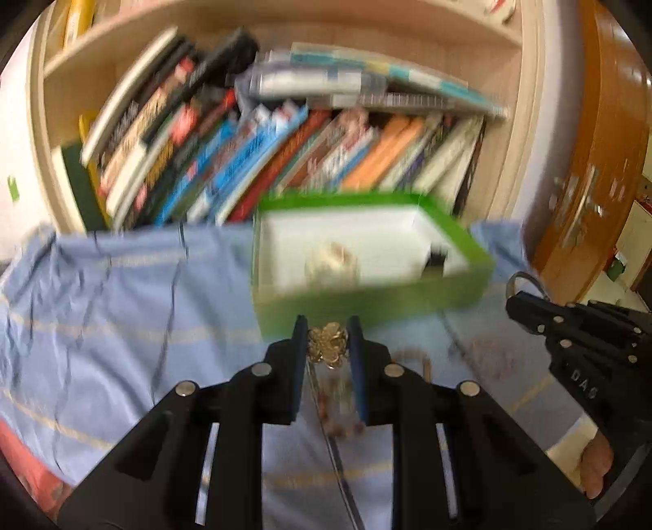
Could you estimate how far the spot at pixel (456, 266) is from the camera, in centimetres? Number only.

33.2

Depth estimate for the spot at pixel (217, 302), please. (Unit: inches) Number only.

11.3

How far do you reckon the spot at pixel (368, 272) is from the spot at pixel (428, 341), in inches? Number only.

5.0

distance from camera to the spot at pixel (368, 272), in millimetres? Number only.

342

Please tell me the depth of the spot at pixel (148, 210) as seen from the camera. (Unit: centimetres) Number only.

32.3

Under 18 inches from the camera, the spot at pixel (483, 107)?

Yes

